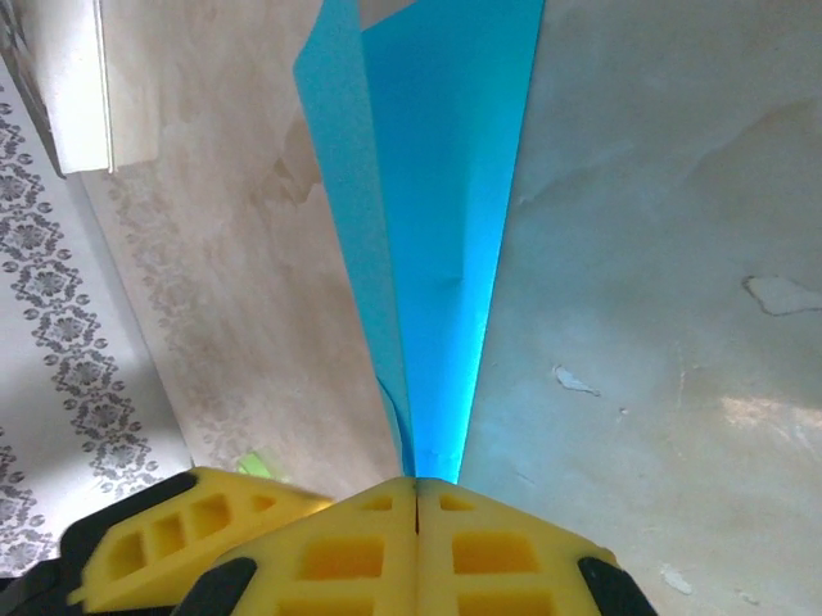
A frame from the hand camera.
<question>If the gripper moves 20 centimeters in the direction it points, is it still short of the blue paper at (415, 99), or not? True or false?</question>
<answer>False</answer>
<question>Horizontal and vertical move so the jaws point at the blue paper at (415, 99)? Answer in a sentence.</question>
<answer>In its own frame, the gripper should go toward the blue paper at (415, 99) by 0.1 centimeters right and 6.6 centimeters up.</answer>
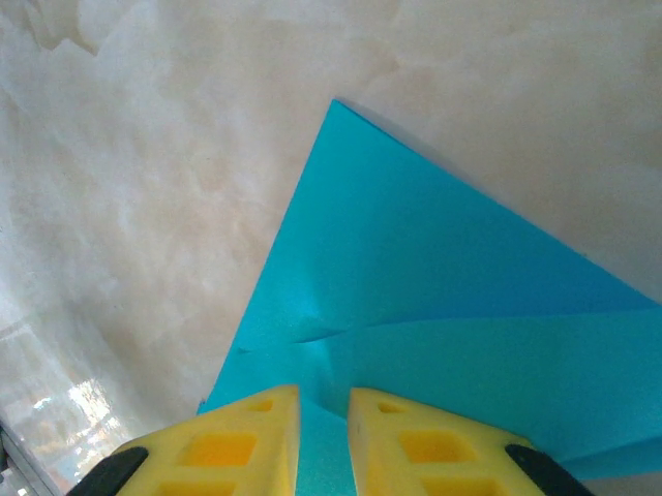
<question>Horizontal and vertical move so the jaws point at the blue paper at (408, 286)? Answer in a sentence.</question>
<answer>In its own frame, the gripper should go toward the blue paper at (408, 286) by 1.4 centimeters right and 3.4 centimeters up.</answer>
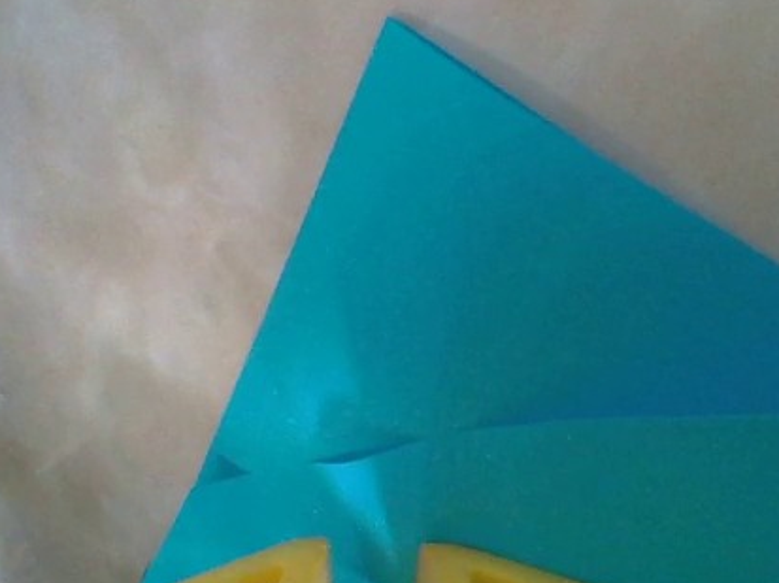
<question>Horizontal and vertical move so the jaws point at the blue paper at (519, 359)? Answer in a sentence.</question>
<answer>In its own frame, the gripper should go toward the blue paper at (519, 359) by 1.2 centimeters right and 3.5 centimeters up.</answer>
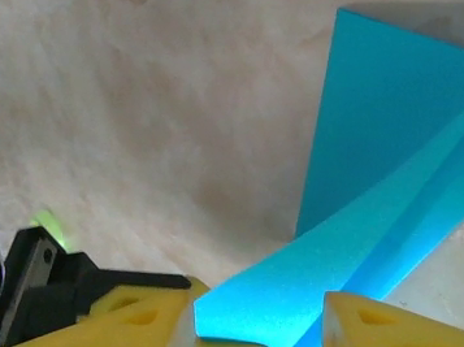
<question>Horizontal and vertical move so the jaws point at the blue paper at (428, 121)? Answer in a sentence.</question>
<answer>In its own frame, the gripper should go toward the blue paper at (428, 121) by 5.3 centimeters right and 0.5 centimeters up.</answer>
